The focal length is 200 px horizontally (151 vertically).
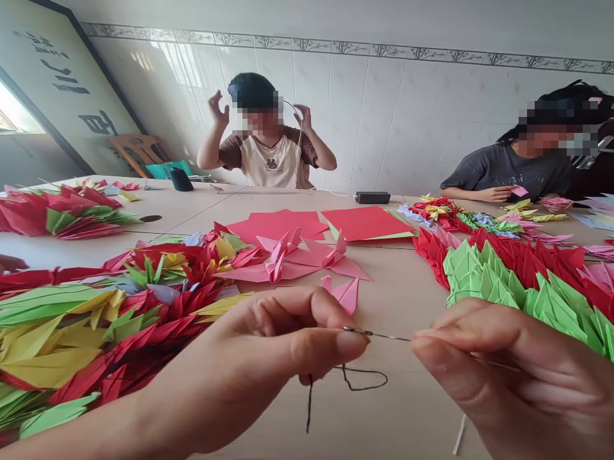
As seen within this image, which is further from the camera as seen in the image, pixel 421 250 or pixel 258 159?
pixel 258 159

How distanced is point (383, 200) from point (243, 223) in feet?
1.718

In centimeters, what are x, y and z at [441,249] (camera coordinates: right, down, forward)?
(30.6, 6.0, 41.4)

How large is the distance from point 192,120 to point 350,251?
7.699 feet

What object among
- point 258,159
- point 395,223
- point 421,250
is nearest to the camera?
point 421,250

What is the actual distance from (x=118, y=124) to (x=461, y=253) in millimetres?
2335

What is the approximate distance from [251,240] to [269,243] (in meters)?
0.074

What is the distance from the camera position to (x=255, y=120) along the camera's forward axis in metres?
0.929

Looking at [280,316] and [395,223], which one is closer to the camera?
[280,316]

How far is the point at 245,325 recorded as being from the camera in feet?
0.371

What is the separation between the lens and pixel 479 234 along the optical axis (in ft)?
1.517

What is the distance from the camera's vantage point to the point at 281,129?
100.3 cm

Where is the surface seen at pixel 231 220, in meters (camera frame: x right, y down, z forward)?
(-0.223, -0.037, 0.660)

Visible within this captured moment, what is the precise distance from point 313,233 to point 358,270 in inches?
8.46

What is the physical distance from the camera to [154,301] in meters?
0.347

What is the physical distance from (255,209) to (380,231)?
0.440 meters

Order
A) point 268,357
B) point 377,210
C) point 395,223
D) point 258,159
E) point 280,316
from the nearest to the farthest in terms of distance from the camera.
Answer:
point 268,357, point 280,316, point 395,223, point 377,210, point 258,159

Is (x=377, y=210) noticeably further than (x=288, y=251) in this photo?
Yes

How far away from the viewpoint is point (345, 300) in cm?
29.6

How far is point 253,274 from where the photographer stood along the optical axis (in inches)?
15.26

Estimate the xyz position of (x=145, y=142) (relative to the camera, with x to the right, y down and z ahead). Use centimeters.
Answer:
(-125.1, -91.5, 184.3)

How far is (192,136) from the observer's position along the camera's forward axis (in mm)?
2039

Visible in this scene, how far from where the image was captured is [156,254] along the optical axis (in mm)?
418
